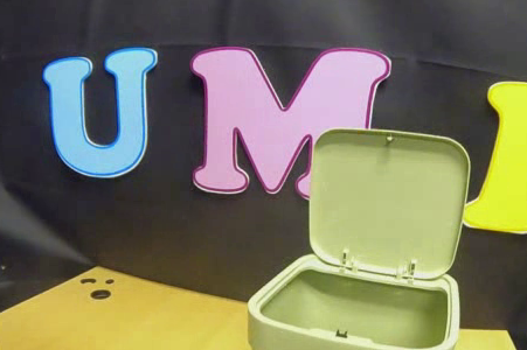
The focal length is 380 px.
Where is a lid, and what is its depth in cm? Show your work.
Location: (390, 175)
Edges: (311, 193), (462, 210)
Span in the image = sqrt((462 - 311)**2 + (210 - 193)**2) = 152 px
Physical span ~ 19.2 cm
Depth = focal length * physical span / span in the image = 380 * 19.2 / 152 = 48.0 cm
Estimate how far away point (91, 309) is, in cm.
70.9
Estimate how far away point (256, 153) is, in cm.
67.0
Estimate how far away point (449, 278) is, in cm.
44.1
